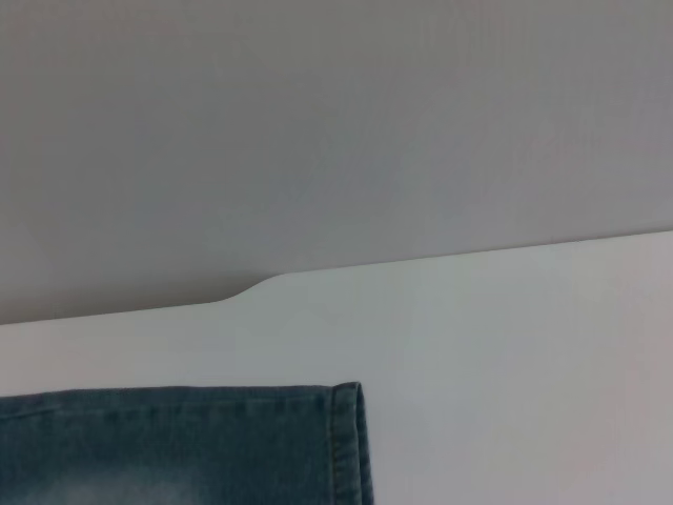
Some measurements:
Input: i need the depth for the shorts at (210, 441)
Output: 0.422 m
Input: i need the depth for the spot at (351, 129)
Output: 0.427 m
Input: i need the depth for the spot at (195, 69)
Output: 0.399 m
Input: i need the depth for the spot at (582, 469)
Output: 0.371 m
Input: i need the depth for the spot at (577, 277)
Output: 0.480 m
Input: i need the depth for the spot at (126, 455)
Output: 0.427 m
